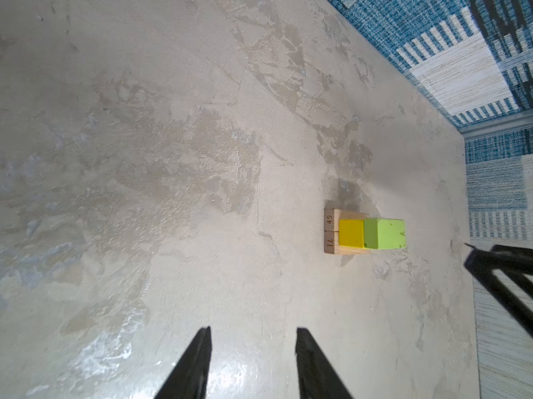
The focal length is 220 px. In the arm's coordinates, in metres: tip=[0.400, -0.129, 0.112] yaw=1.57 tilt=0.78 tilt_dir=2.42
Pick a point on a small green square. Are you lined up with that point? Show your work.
Small green square: at (383, 230)
Going straight down, the gripper lands at: (182, 272)
Gap right in the image ≈ 0.188 m
Gap up in the image ≈ 0.026 m
Image right, in the arm's axes = (cos(yaw), sin(yaw)) = (cos(1.57), sin(1.57)) = (0.001, 1.000)
Image up, in the arm's axes = (-sin(yaw), cos(yaw)) = (-1.000, 0.001)
Move = gap right × image right + gap up × image up = 0.188 × (0.001, 1.000) + 0.026 × (-1.000, 0.001) = (-0.026, 0.188) m
Goal = tip + move = (0.400, -0.129) + (-0.026, 0.188) = (0.374, 0.059) m
Length of the move = √((-0.026)² + 0.188²) = 0.190 m
Lined up (within 0.02 m)? 0.190 ≥ 0.02, so no
